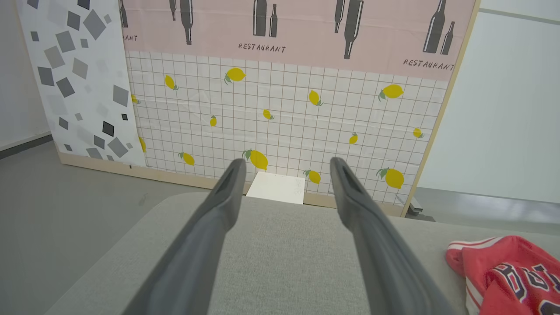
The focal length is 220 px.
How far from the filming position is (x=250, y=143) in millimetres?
917

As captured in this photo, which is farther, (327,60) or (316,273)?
(327,60)

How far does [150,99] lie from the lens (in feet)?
2.94

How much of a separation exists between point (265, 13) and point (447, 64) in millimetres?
648

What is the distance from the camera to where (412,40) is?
70.1 centimetres

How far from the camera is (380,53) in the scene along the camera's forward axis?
727mm

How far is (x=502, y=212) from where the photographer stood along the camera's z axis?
1.04 m

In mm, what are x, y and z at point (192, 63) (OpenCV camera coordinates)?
(-335, -327, 813)

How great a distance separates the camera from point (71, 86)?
3.012ft

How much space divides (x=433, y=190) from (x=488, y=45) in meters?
0.69

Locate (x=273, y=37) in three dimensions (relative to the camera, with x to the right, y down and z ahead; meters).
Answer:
(-0.023, -0.388, 0.745)

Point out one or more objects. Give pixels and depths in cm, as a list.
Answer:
- lemon-print screen [284, 122]: 86.1 cm

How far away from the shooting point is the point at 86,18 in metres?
0.79

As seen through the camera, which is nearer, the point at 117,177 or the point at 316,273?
the point at 316,273

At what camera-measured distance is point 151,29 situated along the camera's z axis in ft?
2.56

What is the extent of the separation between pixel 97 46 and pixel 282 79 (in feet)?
2.51

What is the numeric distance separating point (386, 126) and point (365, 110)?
0.11 metres

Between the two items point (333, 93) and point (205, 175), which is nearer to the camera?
point (333, 93)
